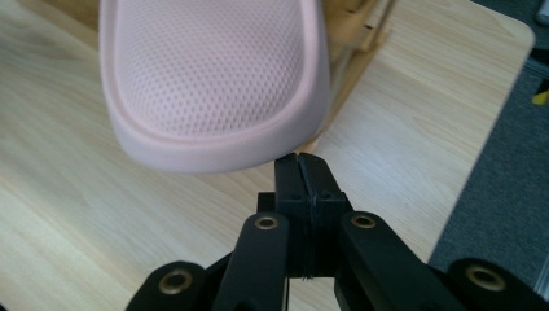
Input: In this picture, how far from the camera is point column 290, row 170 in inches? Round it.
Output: roughly 4 inches
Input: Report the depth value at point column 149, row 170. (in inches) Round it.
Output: roughly 13 inches
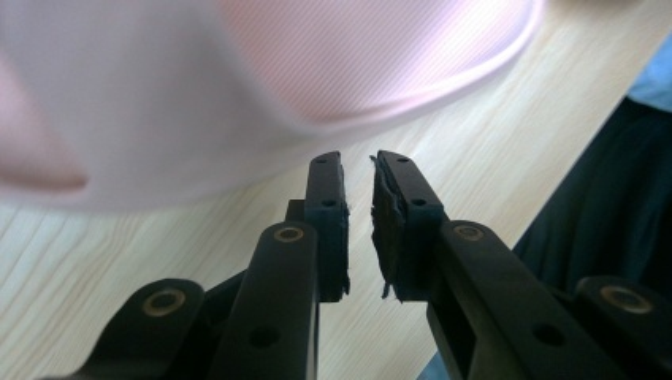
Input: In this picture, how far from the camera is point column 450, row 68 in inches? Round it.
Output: roughly 7 inches
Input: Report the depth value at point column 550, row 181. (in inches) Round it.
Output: roughly 8 inches
